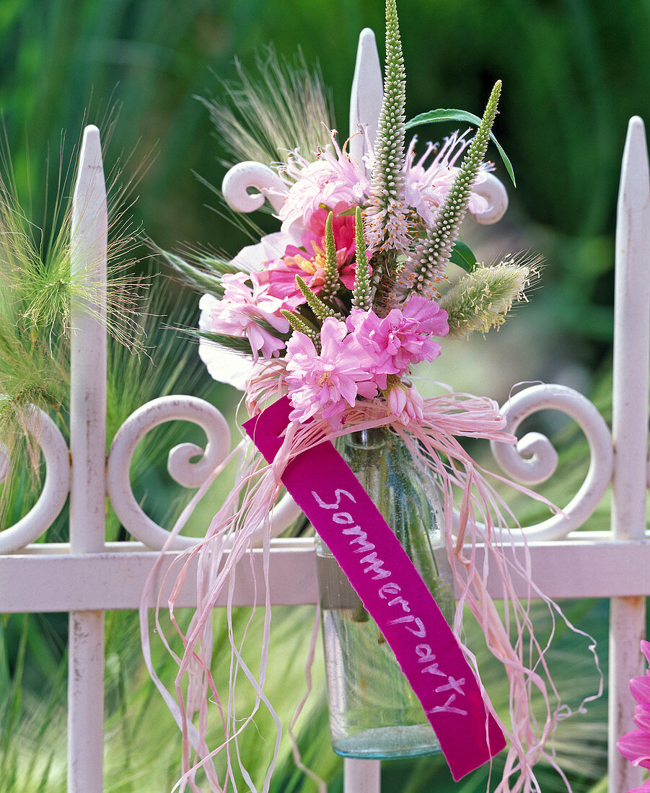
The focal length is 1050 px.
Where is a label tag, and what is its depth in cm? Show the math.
Position in the image: (387, 593)
Endpoints: (272, 406), (488, 758)
Size in the image = √((488 - 272)² + (758 - 406)²) = 413 px
Real size ≈ 18.0 cm
Depth = focal length × real size / size in the image = 1050 × 18.0 / 413 = 45.8 cm
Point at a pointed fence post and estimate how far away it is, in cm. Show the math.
Position in the image: (365, 96)
Endpoints: (362, 166), (370, 29)
Size in the image = √((370 - 362)² + (166 - 29)²) = 137 px
Real size ≈ 7.0 cm
Depth = focal length × real size / size in the image = 1050 × 7.0 / 137 = 53.6 cm
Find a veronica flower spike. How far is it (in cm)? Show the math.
Position in the image: (446, 216)
Endpoints: (401, 300), (499, 80)
Size in the image = √((499 - 401)² + (300 - 80)²) = 241 px
Real size ≈ 10.4 cm
Depth = focal length × real size / size in the image = 1050 × 10.4 / 241 = 45.3 cm
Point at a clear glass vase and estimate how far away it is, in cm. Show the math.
Position in the image: (355, 632)
Endpoints: (369, 758), (393, 435)
Size in the image = √((393 - 369)² + (758 - 435)²) = 324 px
Real size ≈ 15.0 cm
Depth = focal length × real size / size in the image = 1050 × 15.0 / 324 = 48.6 cm
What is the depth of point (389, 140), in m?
0.438
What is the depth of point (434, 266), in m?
0.455
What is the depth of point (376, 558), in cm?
45.5
